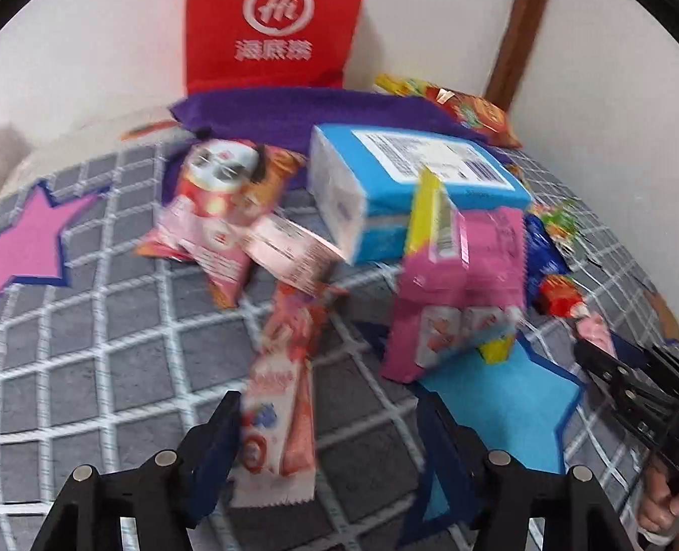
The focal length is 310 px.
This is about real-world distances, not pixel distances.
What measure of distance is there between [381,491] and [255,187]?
6.29 inches

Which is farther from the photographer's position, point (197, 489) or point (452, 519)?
point (452, 519)

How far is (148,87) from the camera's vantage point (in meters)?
0.35

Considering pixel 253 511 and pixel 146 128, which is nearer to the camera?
pixel 253 511

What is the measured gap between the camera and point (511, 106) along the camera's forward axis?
0.62m

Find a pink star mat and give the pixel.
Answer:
[22,250]

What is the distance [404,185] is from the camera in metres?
0.17

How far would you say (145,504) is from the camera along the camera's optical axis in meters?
0.04

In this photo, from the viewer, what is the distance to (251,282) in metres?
0.17

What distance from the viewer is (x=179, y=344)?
13.6 centimetres

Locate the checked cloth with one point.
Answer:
(88,370)

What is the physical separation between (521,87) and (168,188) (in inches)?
31.99

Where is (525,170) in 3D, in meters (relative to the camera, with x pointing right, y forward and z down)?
(0.314, 0.433, -0.190)

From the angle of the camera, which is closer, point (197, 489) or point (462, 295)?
point (197, 489)

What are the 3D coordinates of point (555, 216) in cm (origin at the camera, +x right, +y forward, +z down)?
(19.7, 22.9, -6.2)

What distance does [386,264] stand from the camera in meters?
0.20

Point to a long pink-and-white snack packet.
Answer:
(278,421)

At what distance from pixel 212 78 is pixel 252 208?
0.971 feet

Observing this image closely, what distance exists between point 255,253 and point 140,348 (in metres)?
0.08

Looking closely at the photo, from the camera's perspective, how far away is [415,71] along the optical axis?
540 millimetres
